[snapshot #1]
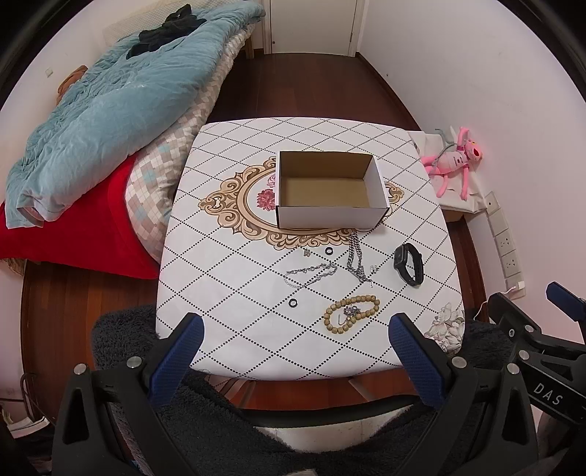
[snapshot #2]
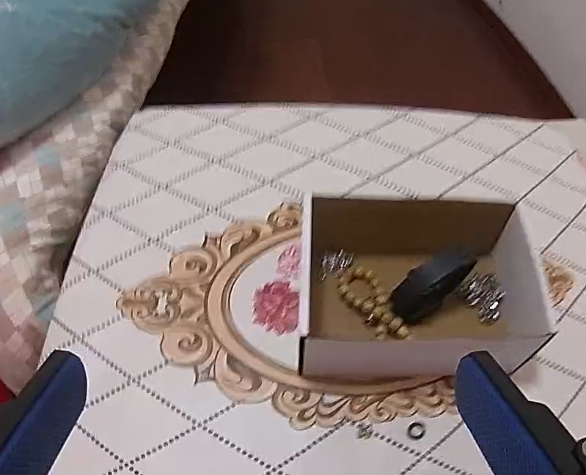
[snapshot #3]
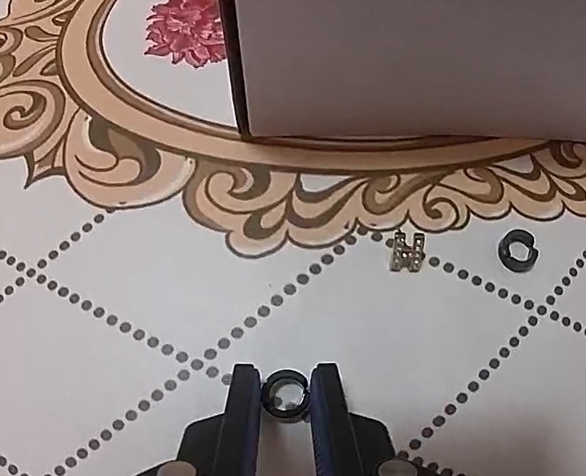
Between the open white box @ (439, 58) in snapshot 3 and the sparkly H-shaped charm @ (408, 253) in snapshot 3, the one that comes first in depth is the open white box.
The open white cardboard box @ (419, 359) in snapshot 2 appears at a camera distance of 0.294 m.
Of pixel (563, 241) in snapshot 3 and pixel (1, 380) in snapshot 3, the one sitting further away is pixel (563, 241) in snapshot 3.
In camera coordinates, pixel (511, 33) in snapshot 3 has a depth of 0.114 m.
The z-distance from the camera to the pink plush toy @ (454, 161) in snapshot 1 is 0.712 m.
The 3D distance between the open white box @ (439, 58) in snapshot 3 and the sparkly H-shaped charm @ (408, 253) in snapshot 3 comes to 0.058 m.
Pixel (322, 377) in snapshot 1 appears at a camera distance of 0.302 m.
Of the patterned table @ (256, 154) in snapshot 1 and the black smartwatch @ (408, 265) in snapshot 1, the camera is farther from the patterned table.
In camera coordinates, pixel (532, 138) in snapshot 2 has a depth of 0.494 m.
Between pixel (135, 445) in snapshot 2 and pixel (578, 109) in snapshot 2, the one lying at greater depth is pixel (578, 109) in snapshot 2.
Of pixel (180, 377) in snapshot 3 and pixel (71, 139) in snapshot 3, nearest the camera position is pixel (180, 377) in snapshot 3.
